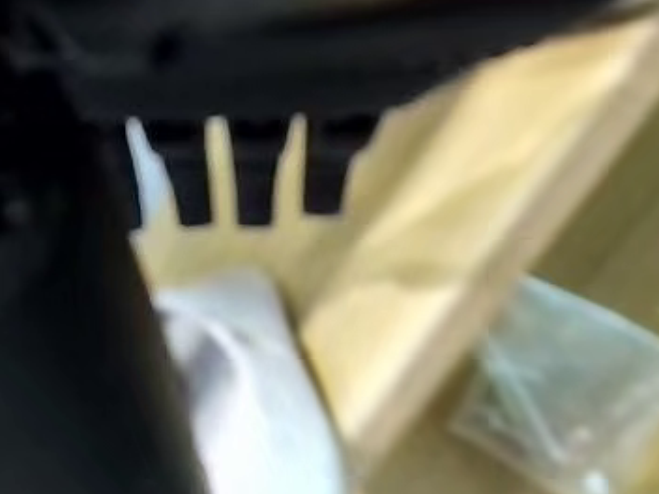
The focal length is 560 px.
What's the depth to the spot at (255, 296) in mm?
294 mm
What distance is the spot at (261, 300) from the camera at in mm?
290 mm
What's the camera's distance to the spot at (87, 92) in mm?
61 mm
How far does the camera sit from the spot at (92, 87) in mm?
60 mm
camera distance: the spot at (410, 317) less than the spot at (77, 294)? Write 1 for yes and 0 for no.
0
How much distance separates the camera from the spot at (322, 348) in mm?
243 mm
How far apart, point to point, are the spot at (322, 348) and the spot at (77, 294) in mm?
184 mm
